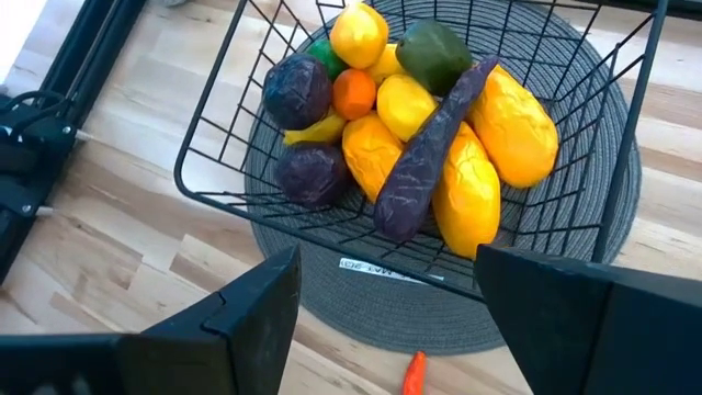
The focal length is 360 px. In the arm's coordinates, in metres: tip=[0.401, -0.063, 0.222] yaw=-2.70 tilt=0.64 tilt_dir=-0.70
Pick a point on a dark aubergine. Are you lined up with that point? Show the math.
Dark aubergine: at (430, 144)
Where the gripper would land if lowered vertically: (442, 269)
Gap right in the picture ≈ 0.001 m
Gap up in the picture ≈ 0.089 m
Picture right, in the arm's axes = (cos(yaw), sin(yaw)) = (cos(-2.70), sin(-2.70)) = (-0.904, -0.427)
Picture up, in the arm's axes = (-sin(yaw), cos(yaw)) = (0.427, -0.904)
Move = gap right * picture right + gap up * picture up = 0.001 * (-0.904, -0.427) + 0.089 * (0.427, -0.904) = (0.037, -0.081) m
Target = tip + move = (0.401, -0.063) + (0.037, -0.081) = (0.438, -0.144) m
Distance to move = sqrt(0.037^2 + (-0.081)^2) = 0.089 m
Lined up (within 0.02 m)? 0.089 >= 0.02, so no
